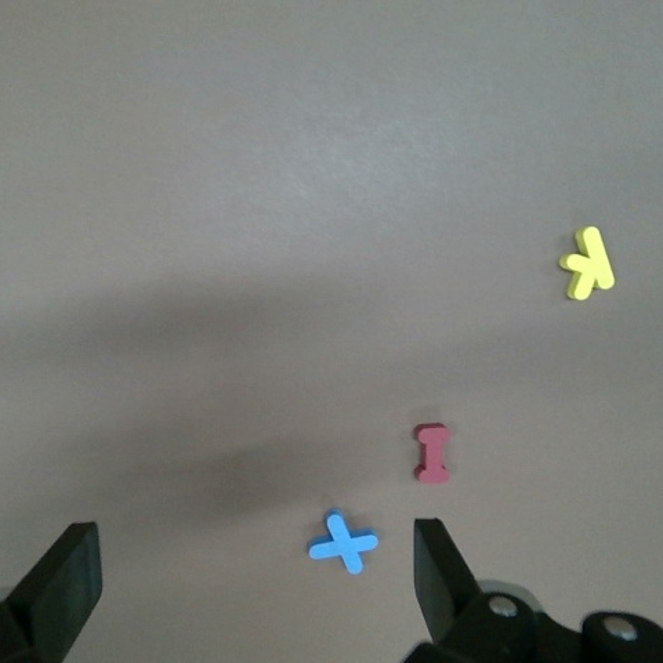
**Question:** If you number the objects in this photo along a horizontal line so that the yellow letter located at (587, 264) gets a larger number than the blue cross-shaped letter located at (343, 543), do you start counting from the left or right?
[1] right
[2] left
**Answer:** 2

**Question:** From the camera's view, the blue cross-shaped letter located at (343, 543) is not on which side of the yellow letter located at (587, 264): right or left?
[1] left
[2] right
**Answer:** 2

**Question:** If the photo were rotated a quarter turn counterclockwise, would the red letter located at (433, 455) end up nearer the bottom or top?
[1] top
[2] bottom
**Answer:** 1

